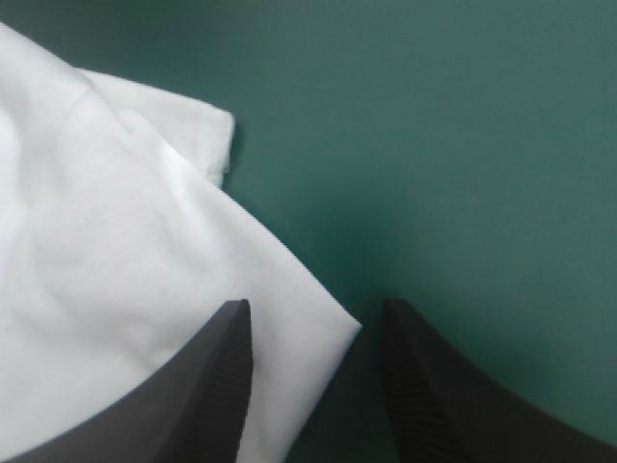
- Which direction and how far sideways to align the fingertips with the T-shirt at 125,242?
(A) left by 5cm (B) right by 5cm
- A
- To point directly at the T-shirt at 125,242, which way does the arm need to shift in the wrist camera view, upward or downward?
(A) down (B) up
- B
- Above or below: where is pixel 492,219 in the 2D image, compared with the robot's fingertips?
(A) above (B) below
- A
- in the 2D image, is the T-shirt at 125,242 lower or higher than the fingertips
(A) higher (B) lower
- A
